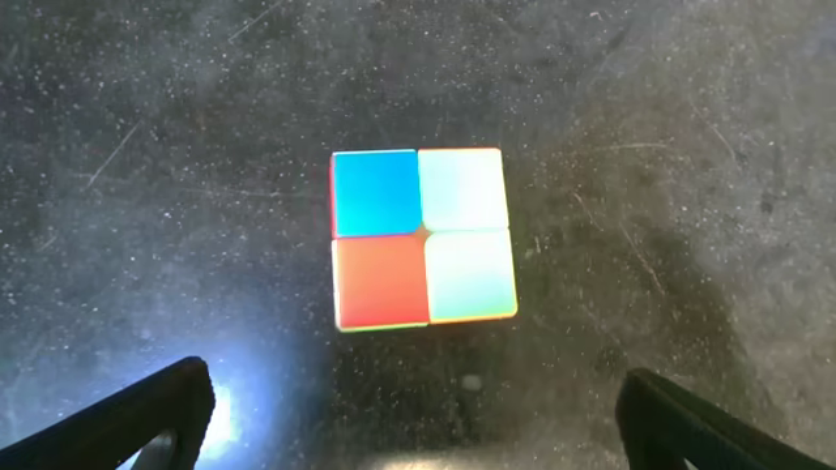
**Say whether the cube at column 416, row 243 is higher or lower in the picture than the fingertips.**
Higher.

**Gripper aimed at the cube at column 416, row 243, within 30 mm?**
Yes.

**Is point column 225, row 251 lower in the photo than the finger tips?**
No.

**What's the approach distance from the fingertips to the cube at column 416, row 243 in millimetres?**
30 mm.

